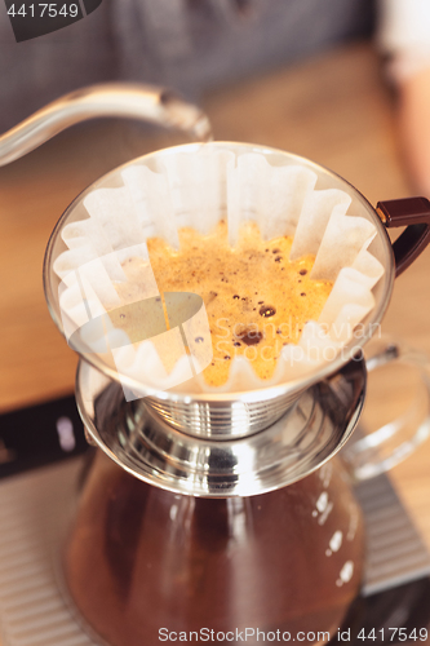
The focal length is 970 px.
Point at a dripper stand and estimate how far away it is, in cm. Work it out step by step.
Location: (221, 455)
Edge pixels: (92, 439), (350, 434)
Size in the image = √((350 − 92)² + (439 − 434)²) = 258 px
Real size ≈ 8.7 cm
Distance = focal length × real size ÷ size in the image = 970 × 8.7 ÷ 258 = 32.7 cm
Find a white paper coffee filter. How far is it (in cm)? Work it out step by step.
Location: (202, 209)
Edge pixels: (62, 284), (372, 238)
Size in the image = √((372 − 62)² + (284 − 238)²) = 313 px
Real size ≈ 10.3 cm
Distance = focal length × real size ÷ size in the image = 970 × 10.3 ÷ 313 = 31.9 cm
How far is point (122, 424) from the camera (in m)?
0.34
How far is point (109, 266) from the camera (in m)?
0.33
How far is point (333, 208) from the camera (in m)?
0.31
